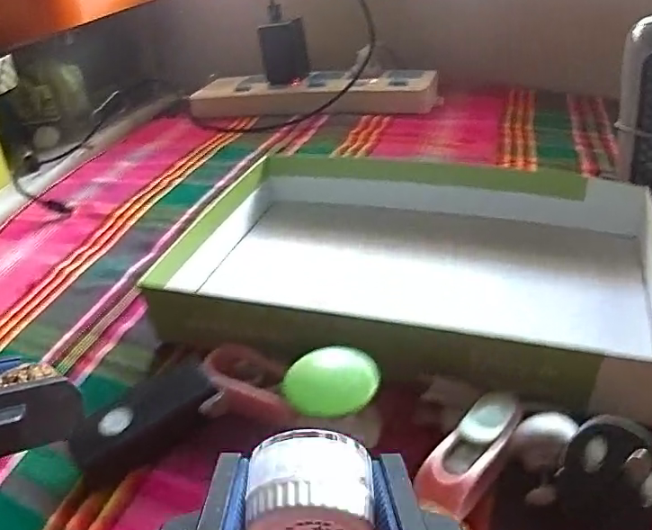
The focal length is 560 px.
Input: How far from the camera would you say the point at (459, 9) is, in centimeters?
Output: 55.2
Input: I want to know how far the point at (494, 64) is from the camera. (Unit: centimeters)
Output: 57.0
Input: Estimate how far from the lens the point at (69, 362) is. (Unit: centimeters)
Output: 26.6
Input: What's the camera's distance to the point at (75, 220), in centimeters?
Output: 40.7
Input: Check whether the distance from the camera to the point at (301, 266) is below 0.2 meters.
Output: nope
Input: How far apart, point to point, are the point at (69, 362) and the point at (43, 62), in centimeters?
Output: 46.3
